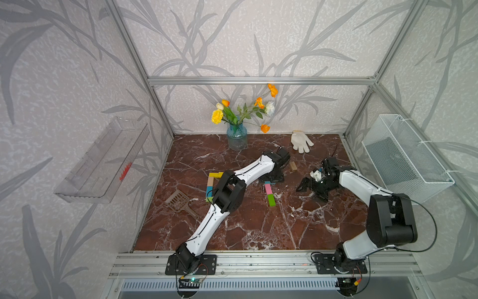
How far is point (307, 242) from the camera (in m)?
0.813
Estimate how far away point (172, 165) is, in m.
1.076
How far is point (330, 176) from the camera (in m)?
0.698
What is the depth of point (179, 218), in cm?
87.9
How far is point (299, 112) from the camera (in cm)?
115.3
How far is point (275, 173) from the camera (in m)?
0.873
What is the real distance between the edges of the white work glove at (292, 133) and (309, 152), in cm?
16.9
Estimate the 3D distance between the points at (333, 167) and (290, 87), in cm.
53.6
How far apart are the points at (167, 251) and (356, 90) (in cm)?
125.0
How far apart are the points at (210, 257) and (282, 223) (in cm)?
34.7
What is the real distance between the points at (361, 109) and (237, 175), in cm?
89.9
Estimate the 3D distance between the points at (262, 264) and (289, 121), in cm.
82.6
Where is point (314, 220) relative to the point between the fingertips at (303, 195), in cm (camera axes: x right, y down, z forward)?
4.8, 11.8, -1.7
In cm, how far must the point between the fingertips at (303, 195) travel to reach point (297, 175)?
16.0
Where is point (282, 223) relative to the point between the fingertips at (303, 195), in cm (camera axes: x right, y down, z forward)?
-10.5, 12.7, -2.7
